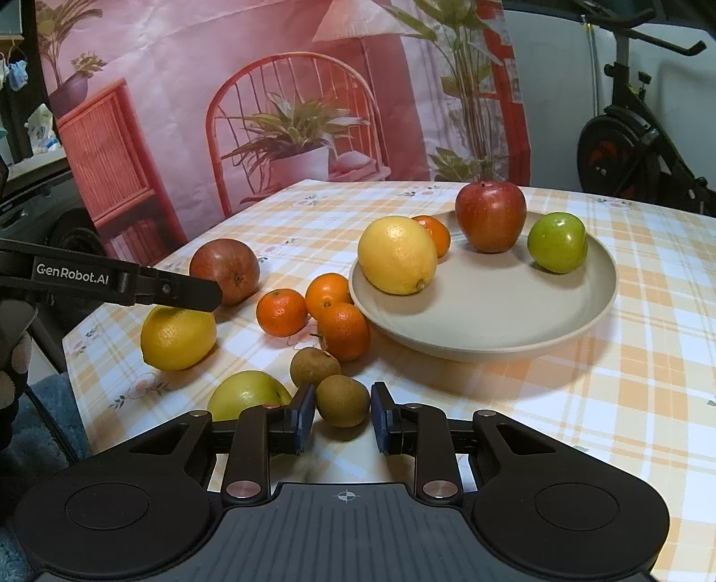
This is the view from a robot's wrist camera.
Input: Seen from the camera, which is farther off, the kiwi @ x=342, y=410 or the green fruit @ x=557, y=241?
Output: the green fruit
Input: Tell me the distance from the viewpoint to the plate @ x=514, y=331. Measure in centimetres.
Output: 18.3 centimeters
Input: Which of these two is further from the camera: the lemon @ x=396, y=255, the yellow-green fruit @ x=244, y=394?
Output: the lemon
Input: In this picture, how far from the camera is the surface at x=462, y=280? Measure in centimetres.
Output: 23.9 centimeters
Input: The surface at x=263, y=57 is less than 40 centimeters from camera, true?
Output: no
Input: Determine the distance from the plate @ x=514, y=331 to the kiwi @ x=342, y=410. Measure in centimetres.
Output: 11.9 centimeters
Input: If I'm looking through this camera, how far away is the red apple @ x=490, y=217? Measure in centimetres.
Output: 22.4 centimeters
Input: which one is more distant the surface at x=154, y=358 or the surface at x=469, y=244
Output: the surface at x=469, y=244
